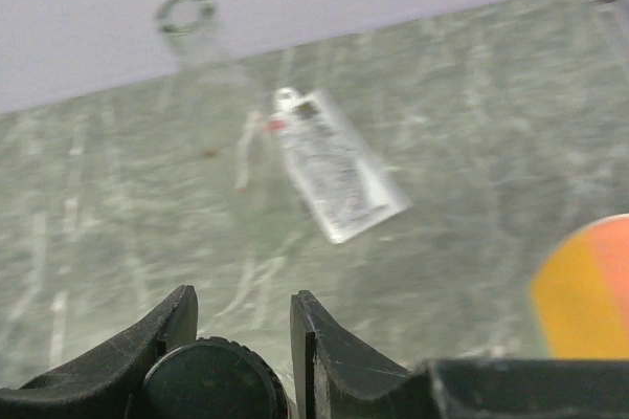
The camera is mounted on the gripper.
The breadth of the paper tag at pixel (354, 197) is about 84mm.
